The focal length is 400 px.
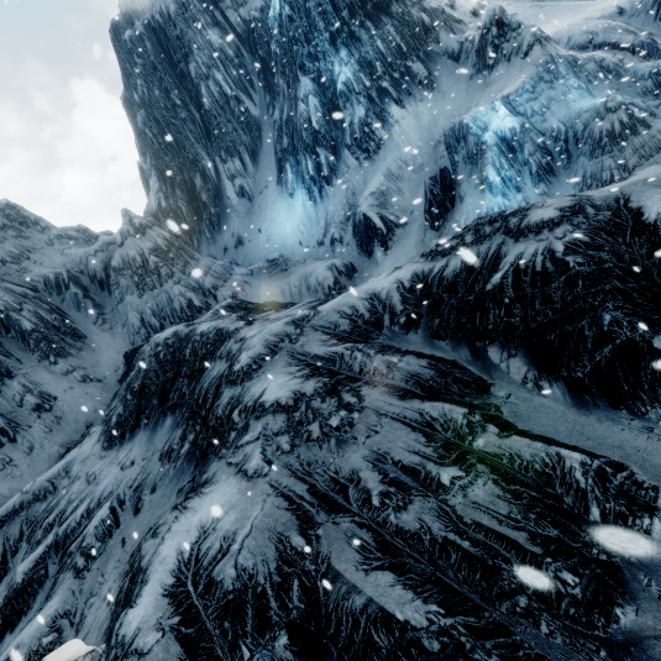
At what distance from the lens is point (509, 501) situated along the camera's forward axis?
150 inches

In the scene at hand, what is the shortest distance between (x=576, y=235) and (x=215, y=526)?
5.97m

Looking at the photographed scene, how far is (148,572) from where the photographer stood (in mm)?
4510

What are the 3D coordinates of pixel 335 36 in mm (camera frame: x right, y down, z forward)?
(228, -15525, 21039)

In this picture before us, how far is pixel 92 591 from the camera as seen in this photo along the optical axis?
6116mm

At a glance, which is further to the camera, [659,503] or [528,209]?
[528,209]

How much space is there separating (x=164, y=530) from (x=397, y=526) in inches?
126

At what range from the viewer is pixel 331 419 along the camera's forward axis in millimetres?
5095

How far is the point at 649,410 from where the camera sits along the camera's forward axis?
4260 millimetres

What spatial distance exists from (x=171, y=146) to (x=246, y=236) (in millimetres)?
10286

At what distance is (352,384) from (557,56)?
1371 cm

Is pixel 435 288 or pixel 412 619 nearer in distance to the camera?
pixel 412 619

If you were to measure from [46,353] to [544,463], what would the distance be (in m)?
16.7

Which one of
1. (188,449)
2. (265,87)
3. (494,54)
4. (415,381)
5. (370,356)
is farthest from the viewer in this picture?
(265,87)

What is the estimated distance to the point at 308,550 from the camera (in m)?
3.92

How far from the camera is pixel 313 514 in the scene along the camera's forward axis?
4.23m

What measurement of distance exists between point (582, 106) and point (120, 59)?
41.4 meters

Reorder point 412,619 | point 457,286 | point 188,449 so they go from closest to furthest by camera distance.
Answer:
point 412,619, point 457,286, point 188,449

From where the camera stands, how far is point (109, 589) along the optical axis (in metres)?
5.90

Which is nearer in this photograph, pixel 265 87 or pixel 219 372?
pixel 219 372

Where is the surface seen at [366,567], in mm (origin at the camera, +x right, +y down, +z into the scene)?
(325, 2190, 3640)

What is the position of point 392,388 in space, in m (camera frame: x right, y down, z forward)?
(0.84, 0.80, 5.45)

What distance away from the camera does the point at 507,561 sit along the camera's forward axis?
11.1 ft
